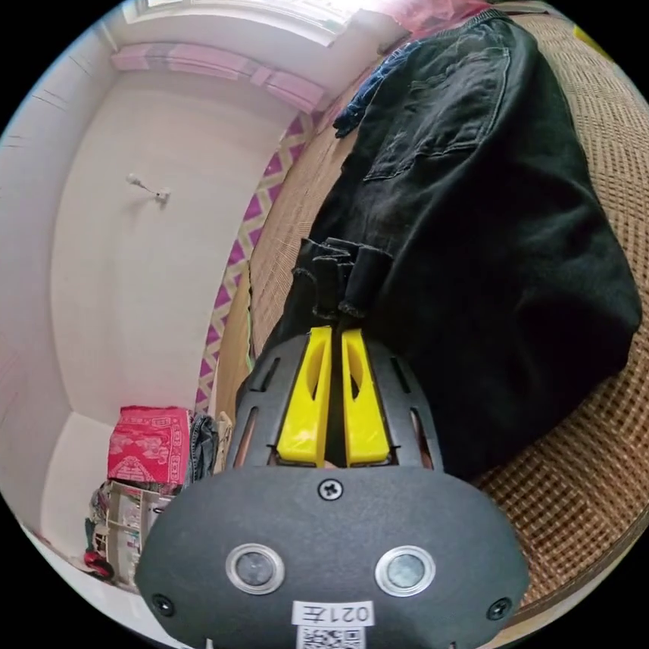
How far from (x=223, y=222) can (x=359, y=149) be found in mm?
2009

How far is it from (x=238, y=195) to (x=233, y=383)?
183.2cm

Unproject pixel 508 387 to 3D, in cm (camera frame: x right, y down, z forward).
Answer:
(11.0, 3.7, 9.6)

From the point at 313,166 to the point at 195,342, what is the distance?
7.312 feet

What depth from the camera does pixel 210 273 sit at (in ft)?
6.643

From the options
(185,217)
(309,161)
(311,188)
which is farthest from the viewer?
(185,217)

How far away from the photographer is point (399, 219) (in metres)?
0.208

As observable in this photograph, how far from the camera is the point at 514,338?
3.84 inches

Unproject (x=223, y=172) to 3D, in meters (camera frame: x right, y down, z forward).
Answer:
(-1.006, -1.476, 1.649)

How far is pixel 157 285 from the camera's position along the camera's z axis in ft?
6.028

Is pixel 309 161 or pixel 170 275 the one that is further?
pixel 170 275

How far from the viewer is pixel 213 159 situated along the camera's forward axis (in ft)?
5.092

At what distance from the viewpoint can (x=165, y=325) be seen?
79.72 inches

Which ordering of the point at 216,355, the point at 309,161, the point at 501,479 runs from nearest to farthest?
the point at 501,479
the point at 309,161
the point at 216,355

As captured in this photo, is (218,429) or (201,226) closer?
(218,429)

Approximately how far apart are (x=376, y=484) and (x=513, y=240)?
0.516 feet

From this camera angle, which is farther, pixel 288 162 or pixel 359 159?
pixel 288 162

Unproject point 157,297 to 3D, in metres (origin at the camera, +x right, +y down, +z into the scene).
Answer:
(-1.792, -0.296, 1.880)

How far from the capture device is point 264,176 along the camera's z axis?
1.791 meters

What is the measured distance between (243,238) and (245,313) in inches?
51.28

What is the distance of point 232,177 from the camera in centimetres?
170.5

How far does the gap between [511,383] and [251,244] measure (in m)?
2.297

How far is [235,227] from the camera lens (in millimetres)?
1926
